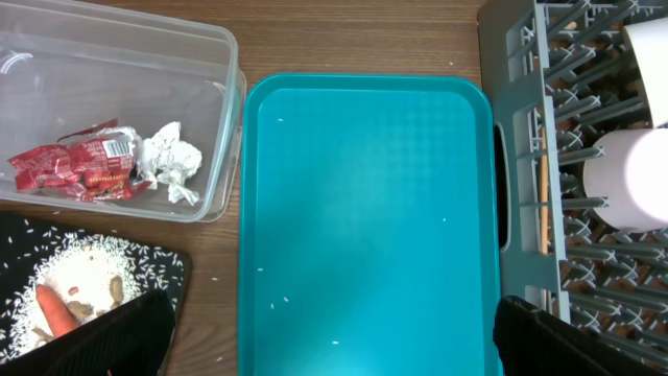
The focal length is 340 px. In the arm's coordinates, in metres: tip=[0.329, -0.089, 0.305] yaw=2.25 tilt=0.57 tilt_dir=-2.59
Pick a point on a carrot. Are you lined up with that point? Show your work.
Carrot: pixel (52, 308)
Where the gripper would land: (312, 245)
Error right in the picture ≈ -0.278 m
Error up in the picture ≈ -0.069 m
Picture right, in the arm's axes = (cos(yaw), sin(yaw)) = (cos(2.25), sin(2.25)) = (-0.628, 0.778)
Picture up, in the arm's axes = (-sin(yaw), cos(yaw)) = (-0.778, -0.628)
Move = error right × picture right + error up × picture up = -0.278 × (-0.628, 0.778) + (-0.069) × (-0.778, -0.628) = (0.228, -0.173) m
New position = tip + move = (0.329, -0.089) + (0.228, -0.173) = (0.557, -0.262) m
Distance to move = √(0.228² + (-0.173)²) = 0.286 m
Lined up (within 0.02 m)? 0.286 ≥ 0.02, so no
